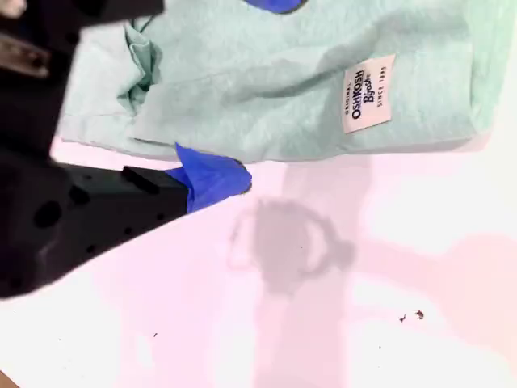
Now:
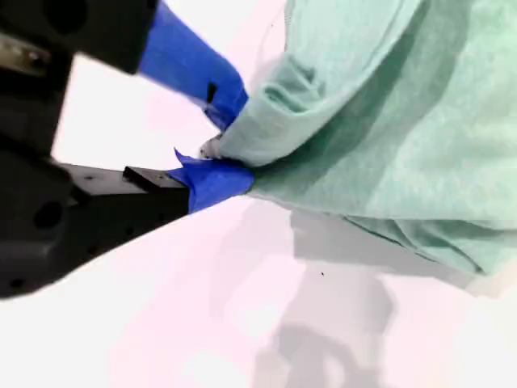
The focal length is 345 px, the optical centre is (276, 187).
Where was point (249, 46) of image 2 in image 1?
out of view
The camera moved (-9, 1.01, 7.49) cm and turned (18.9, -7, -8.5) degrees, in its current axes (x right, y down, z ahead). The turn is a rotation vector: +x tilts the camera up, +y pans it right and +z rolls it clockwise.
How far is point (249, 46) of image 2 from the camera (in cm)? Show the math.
Match in image 1: out of view, so can't triangulate
Depth: about 25.6 cm
